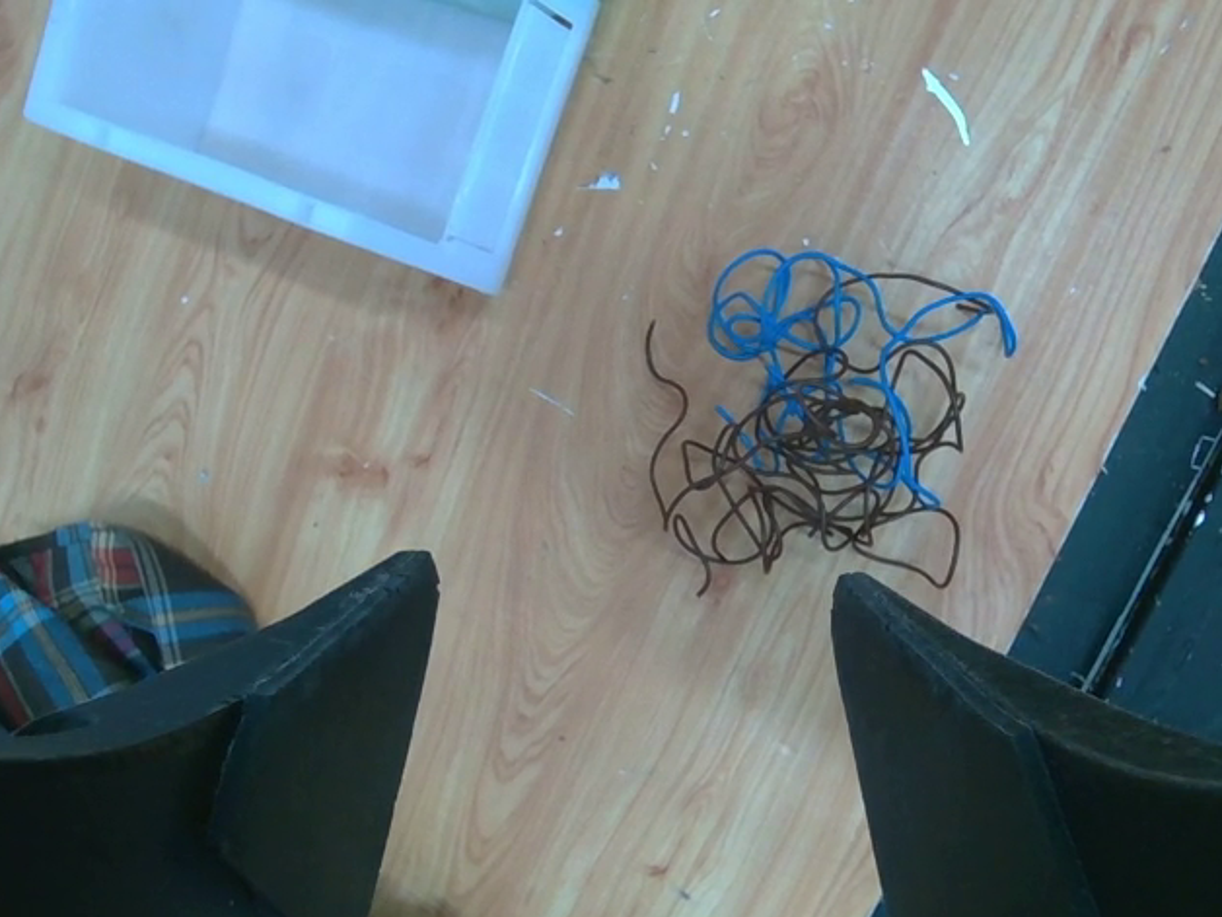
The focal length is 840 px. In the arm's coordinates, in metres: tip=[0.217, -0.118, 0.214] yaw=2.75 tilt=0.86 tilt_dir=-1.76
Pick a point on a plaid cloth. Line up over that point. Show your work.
Plaid cloth: pixel (96, 612)
Where the gripper would land: (745, 504)
Offset right in the picture ≈ -0.288 m
Offset up in the picture ≈ -0.057 m
Picture right, in the arm's axes = (cos(yaw), sin(yaw)) = (cos(2.75), sin(2.75)) = (-0.924, 0.382)
Picture up, in the arm's axes = (-sin(yaw), cos(yaw)) = (-0.382, -0.924)
Move = offset right × picture right + offset up × picture up = -0.288 × (-0.924, 0.382) + (-0.057) × (-0.382, -0.924) = (0.288, -0.057) m
Target = tip + move = (0.217, -0.118) + (0.288, -0.057) = (0.505, -0.175) m
Length of the move = √(0.288² + (-0.057)²) = 0.294 m
Lined up before the move (within 0.02 m)? 0.294 ≥ 0.02, so no
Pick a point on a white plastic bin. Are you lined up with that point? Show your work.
White plastic bin: pixel (355, 111)
Where the gripper would land: (745, 504)
Offset right in the picture ≈ -0.174 m
Offset up in the picture ≈ 0.167 m
Picture right, in the arm's axes = (cos(yaw), sin(yaw)) = (cos(2.75), sin(2.75)) = (-0.924, 0.382)
Picture up, in the arm's axes = (-sin(yaw), cos(yaw)) = (-0.382, -0.924)
Move = offset right × picture right + offset up × picture up = -0.174 × (-0.924, 0.382) + 0.167 × (-0.382, -0.924) = (0.097, -0.221) m
Target = tip + move = (0.217, -0.118) + (0.097, -0.221) = (0.314, -0.339) m
Length of the move = √(0.097² + (-0.221)²) = 0.241 m
Lined up (within 0.02 m)? 0.241 ≥ 0.02, so no
